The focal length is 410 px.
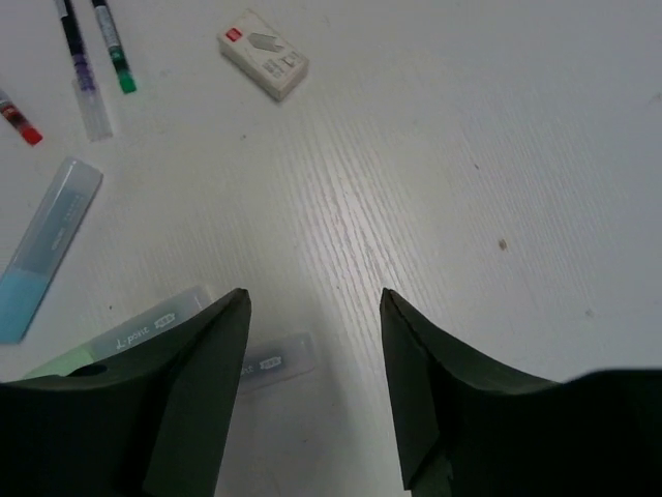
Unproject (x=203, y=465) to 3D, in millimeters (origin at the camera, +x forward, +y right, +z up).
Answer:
(99, -32, -52)

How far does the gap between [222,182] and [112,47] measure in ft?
0.38

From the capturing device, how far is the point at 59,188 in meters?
0.24

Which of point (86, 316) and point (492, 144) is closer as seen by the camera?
point (86, 316)

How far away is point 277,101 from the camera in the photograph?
10.77 inches

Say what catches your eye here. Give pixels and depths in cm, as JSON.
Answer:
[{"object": "green marker", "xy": [134, 331], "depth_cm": 25.2}]

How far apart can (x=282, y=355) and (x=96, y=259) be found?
13.4cm

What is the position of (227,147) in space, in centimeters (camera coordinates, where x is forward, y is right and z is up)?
(26.8, -6.9, 7.1)

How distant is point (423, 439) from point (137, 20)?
315mm

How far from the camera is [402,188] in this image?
27.1cm

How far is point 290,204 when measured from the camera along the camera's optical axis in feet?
0.87

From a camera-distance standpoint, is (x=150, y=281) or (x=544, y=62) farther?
(x=544, y=62)

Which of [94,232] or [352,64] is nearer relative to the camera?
[94,232]

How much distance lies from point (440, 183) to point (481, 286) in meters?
0.07

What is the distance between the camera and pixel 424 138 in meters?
0.28

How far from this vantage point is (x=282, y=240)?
0.864 feet

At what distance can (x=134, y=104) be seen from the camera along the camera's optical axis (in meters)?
0.27

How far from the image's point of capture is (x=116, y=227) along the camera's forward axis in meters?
0.26
